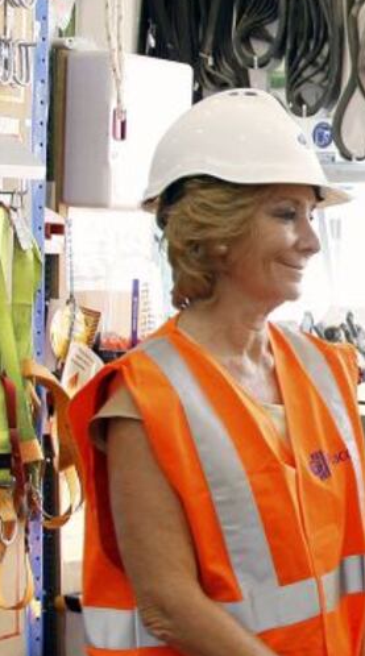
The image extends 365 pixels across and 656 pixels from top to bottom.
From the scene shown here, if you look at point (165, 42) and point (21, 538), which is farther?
point (165, 42)

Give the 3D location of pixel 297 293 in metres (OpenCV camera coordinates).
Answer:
(0.16, -0.05, 2.24)

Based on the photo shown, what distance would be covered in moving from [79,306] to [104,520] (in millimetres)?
1959

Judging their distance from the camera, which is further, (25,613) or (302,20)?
(302,20)

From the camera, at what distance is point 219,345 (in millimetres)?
2213

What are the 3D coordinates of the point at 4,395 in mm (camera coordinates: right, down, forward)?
(-379, 145, 3380)

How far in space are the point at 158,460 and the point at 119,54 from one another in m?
2.10

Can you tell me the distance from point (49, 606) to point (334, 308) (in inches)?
205

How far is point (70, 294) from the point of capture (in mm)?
4092

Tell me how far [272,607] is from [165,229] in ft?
1.81

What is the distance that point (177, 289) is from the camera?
88.5 inches

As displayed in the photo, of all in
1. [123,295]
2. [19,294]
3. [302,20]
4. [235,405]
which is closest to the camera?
[235,405]

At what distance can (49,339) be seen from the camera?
392 cm

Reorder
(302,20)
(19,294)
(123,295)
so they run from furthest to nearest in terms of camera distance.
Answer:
(302,20) → (123,295) → (19,294)

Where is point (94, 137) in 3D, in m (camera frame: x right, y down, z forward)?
(-0.22, -0.48, 4.04)

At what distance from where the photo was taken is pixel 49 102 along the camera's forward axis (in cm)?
404

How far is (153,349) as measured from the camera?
85.5 inches

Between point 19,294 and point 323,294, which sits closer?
point 19,294

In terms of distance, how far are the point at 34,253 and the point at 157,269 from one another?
3.24 feet

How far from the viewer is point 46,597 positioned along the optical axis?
4085 mm

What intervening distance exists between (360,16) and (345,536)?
6.60m

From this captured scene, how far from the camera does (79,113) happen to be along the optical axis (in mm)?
4075

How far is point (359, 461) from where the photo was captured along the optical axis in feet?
7.48
